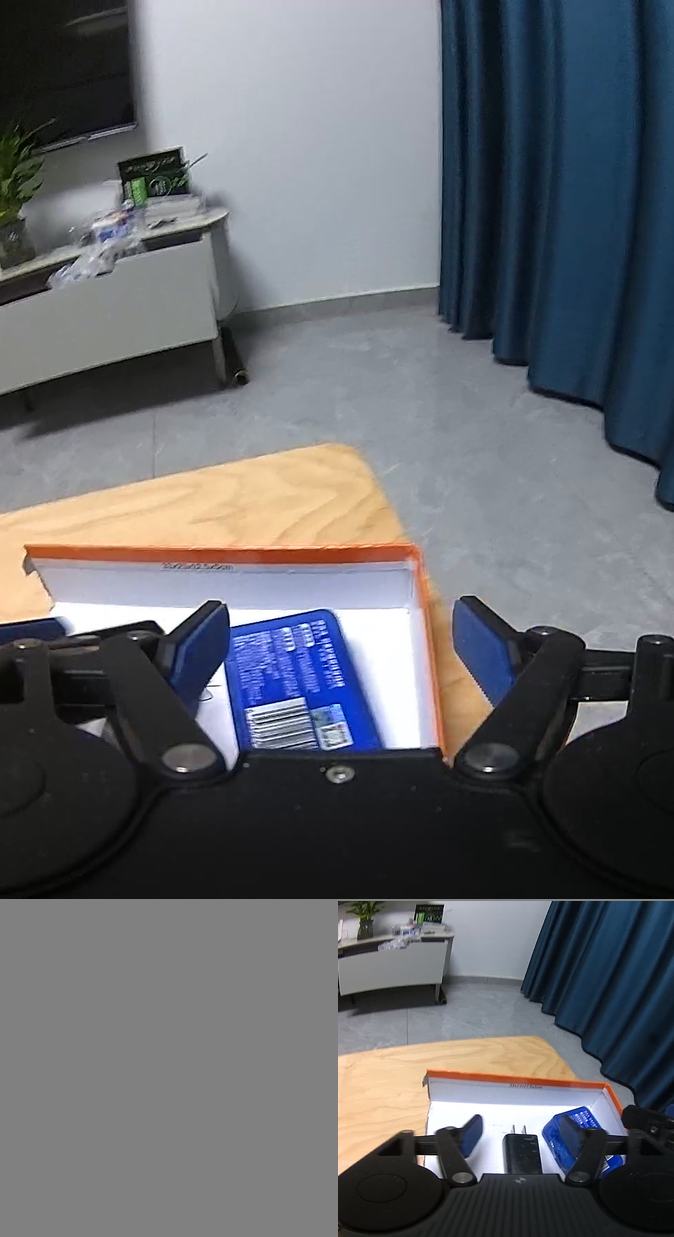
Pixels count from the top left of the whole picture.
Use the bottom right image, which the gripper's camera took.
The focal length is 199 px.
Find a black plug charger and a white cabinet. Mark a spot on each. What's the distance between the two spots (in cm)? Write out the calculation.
Black plug charger: at (522, 1153), depth: about 17.9 cm
White cabinet: at (390, 964), depth: about 70.8 cm
Gap across the image: about 89.7 cm
Depth gap = 70.8 - 17.9 = 52.9 cm
Straight-line distance = sqrt(gap across the image^2 + depth gap^2) = sqrt(89.7^2 + 52.9^2) = 104.1 cm
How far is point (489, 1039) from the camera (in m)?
0.337
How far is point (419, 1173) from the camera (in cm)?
5.7
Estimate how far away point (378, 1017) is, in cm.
88.1
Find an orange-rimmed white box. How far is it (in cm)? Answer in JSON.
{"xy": [515, 1079], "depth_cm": 21.6}
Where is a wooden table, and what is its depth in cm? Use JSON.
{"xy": [390, 1072], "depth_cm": 22.4}
